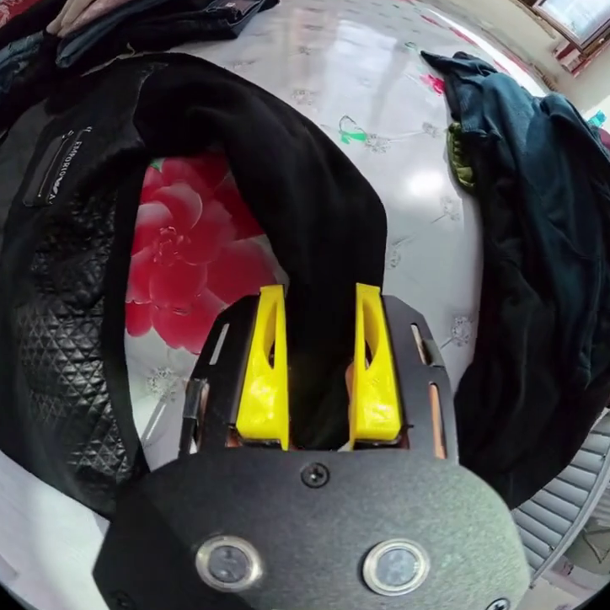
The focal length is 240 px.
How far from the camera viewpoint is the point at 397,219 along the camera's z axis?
273 millimetres

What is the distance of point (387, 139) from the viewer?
0.29 metres

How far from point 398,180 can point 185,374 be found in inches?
13.84

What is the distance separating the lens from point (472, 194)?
30.1 centimetres

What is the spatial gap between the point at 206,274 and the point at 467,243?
34.6cm

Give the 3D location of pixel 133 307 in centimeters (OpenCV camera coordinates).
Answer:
(-18.6, 0.4, 21.8)

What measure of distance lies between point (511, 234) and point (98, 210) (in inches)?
20.24

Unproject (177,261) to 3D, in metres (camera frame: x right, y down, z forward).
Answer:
(-0.137, -0.045, 0.229)

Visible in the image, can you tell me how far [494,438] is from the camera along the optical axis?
0.20 m

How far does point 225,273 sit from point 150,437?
20.4 cm

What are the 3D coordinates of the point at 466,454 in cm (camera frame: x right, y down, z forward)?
(19.9, 18.8, 22.0)

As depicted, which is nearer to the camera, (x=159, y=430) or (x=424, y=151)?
(x=159, y=430)

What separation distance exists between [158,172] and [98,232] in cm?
10.6

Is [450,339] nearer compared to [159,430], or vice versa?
[159,430]

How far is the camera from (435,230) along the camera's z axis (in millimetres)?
281

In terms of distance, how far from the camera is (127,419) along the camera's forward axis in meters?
0.20

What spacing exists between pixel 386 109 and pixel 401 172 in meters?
0.14

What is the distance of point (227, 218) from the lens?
0.24m

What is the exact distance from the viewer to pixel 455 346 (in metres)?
0.27

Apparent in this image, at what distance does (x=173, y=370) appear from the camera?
219 millimetres

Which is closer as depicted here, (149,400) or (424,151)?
(149,400)
